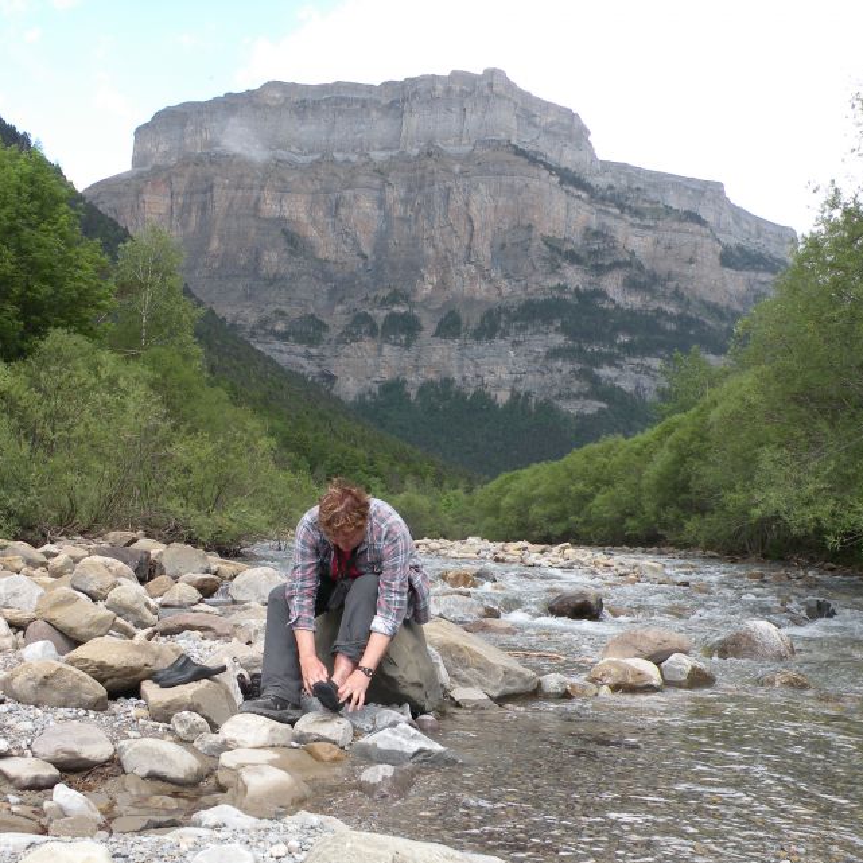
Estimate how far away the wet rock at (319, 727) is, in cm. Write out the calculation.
Edges: (292, 728), (353, 735)
Real size ≈ 39.5 cm
Size in the image = √((353 - 292)² + (735 - 728)²) = 61 px
Focal length ≈ 830 px
Depth = focal length × real size / size in the image = 830 × 39.5 / 61 = 537.5 cm
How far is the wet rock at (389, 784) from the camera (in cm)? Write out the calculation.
Edges: (357, 781), (414, 781)
Real size ≈ 31.9 cm
Size in the image = 414 - 357 = 57 px
Depth = focal length × real size / size in the image = 830 × 31.9 / 57 = 464.5 cm
